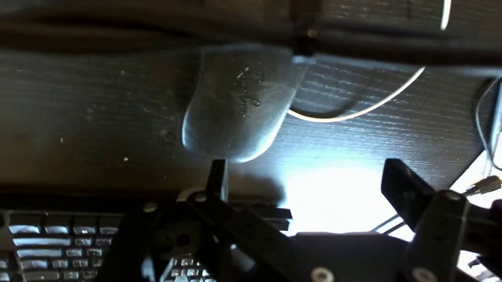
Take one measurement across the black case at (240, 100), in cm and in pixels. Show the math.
Physical size: about 7.4 cm
Edges: (195, 87), (285, 114)
Size in pixels = sqrt((285 - 195)^2 + (114 - 87)^2) = 94 px
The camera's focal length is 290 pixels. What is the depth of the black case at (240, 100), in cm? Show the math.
Depth = focal length * physical size / size in pixels = 290 * 7.4 / 94 = 22.8 cm
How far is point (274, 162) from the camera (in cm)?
30.7
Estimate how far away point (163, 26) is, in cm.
18.9
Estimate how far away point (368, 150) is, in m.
0.314
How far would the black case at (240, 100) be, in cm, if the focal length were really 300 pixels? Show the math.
Depth = focal length * physical size / size in pixels = 300 * 7.4 / 94 = 23.6 cm
